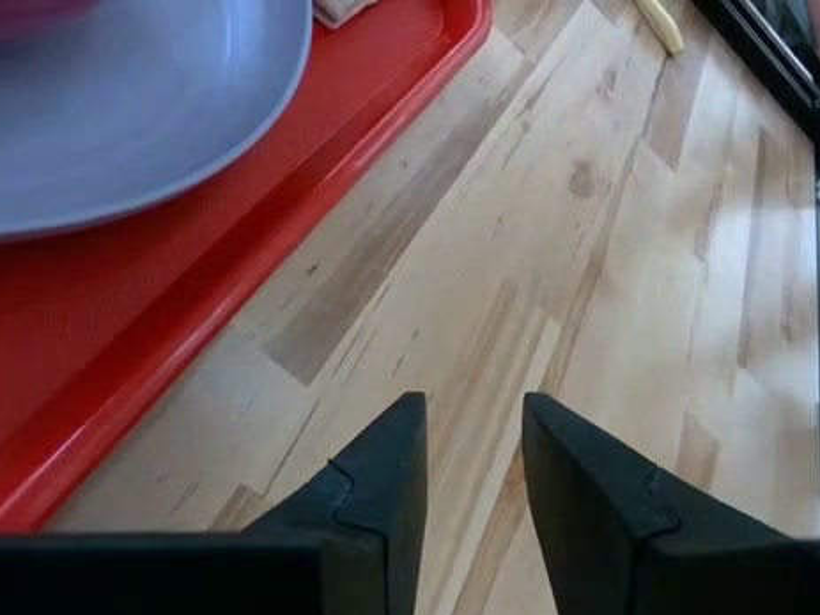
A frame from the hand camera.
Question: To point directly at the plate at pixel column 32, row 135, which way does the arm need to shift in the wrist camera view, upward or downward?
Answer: Up

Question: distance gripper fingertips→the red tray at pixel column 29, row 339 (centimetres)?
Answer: 13.6 cm

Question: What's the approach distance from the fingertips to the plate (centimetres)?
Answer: 9.3 cm

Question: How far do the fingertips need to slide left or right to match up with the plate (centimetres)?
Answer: 13.6 cm to the left

